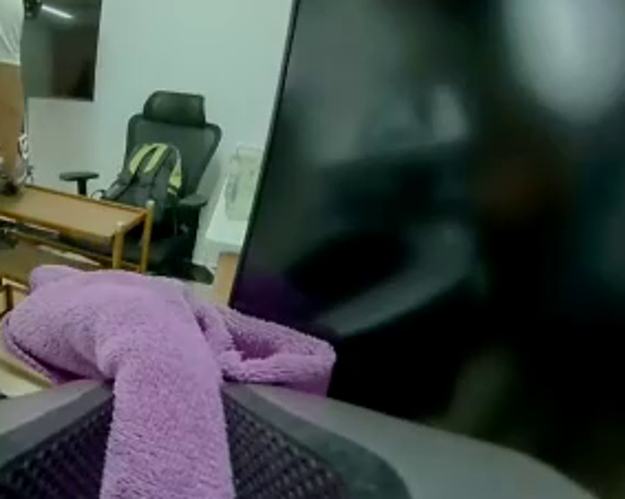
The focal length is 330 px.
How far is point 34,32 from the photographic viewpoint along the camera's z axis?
35.75 inches

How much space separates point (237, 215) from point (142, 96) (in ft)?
3.719

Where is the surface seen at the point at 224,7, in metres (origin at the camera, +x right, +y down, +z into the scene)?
(-0.344, -1.174, 1.360)

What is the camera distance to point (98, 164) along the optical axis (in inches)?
58.73

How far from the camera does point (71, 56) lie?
1000 millimetres

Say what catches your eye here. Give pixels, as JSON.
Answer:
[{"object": "cloth", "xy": [151, 484]}]

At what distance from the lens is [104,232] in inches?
27.62

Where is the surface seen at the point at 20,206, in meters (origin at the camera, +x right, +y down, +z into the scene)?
(-0.782, -0.112, 0.673)

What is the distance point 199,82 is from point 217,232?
1.155 metres

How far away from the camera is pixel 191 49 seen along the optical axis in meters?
1.398

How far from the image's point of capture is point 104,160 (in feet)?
4.895

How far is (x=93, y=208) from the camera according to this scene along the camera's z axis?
0.795 meters

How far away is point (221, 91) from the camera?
1.504 meters
